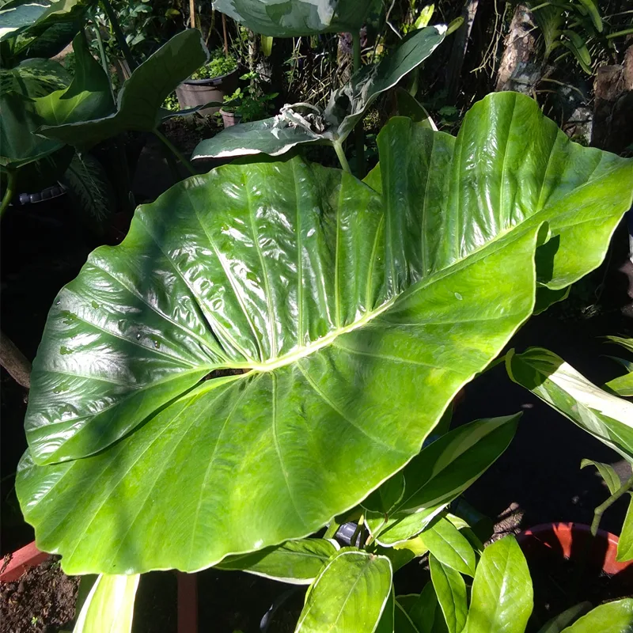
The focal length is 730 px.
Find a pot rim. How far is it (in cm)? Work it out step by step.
Position in the image: (210, 79)
Edge pixels: (183, 83), (239, 69)
Span in pixels = √((239 - 183)² + (83 - 69)²) = 58 px
True span ≈ 19.2 cm
Depth = focal length · true span / span in pixels = 730 · 19.2 / 58 = 241.7 cm
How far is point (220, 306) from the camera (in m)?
0.884
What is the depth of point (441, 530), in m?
0.885
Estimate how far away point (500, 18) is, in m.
1.992
